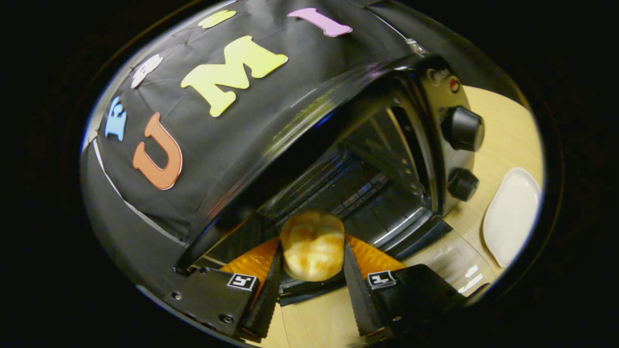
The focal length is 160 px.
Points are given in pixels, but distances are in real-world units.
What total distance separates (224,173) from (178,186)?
0.843ft

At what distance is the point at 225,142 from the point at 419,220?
572 mm

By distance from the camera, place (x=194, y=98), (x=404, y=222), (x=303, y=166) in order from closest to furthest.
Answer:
(x=303, y=166) → (x=404, y=222) → (x=194, y=98)

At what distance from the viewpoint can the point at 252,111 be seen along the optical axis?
45.5 centimetres

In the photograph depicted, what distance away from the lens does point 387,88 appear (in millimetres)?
57

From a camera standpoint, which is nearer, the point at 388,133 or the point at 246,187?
the point at 246,187

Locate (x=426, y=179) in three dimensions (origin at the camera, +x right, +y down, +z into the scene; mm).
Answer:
(101, 2, 107)

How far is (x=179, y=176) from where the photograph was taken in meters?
0.47

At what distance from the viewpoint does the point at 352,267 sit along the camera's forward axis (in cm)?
8.1

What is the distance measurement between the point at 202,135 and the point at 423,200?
2.072 ft

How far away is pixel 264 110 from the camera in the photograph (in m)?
0.46

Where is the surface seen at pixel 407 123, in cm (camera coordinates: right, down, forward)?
(6.1, -3.8, 7.8)

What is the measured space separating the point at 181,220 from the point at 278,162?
82.8 centimetres

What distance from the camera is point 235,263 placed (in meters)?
0.08

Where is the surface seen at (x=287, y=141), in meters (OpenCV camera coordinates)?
(-0.009, -0.016, 0.061)

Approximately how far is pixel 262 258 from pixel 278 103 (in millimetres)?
511

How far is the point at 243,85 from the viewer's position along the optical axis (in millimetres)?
412

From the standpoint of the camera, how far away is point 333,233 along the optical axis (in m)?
0.12

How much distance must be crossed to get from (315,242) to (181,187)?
66.8 cm

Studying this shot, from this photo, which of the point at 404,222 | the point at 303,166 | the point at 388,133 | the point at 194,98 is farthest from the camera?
the point at 194,98

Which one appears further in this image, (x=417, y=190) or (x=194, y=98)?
(x=194, y=98)

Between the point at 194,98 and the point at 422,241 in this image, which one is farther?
the point at 194,98

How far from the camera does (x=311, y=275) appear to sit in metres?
0.10
